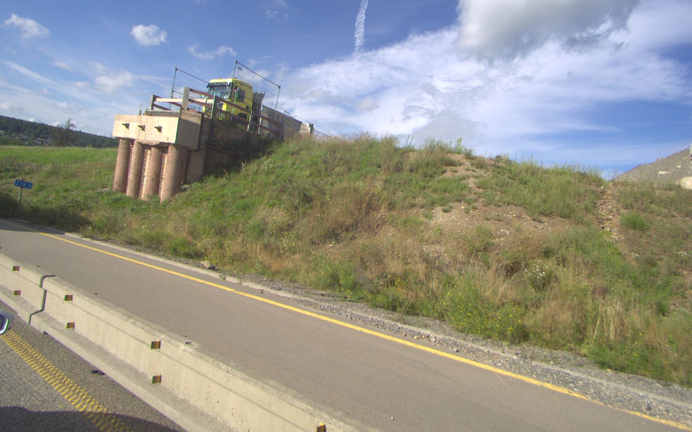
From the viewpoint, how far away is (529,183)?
1423 centimetres

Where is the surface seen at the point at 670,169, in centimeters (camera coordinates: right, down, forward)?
(1675, -280, 1847)

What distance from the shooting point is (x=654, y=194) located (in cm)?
1395

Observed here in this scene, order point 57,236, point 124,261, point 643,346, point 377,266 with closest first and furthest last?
point 643,346 → point 377,266 → point 124,261 → point 57,236

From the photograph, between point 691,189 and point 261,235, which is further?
point 691,189

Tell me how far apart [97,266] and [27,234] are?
5.27m

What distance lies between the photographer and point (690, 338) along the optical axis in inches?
211

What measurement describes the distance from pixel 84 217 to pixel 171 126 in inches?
256

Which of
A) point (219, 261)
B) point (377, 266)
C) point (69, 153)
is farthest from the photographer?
point (69, 153)

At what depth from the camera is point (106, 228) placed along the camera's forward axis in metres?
12.8

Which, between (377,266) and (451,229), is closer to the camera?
(377,266)

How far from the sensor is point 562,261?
9.59 metres

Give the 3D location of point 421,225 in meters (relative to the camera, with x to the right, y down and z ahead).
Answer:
(2.28, 0.00, 10.97)

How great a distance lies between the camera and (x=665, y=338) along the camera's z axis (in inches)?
223

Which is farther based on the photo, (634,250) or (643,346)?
(634,250)

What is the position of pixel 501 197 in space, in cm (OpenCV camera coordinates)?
(535, -94, 1239)

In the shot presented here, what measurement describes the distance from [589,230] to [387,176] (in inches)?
289

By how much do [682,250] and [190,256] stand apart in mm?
14975

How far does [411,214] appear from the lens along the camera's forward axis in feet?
38.7

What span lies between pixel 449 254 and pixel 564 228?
4784mm

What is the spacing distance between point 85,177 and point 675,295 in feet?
97.0

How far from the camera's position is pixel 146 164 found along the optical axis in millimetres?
19009

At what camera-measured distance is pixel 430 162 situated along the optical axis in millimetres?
15076
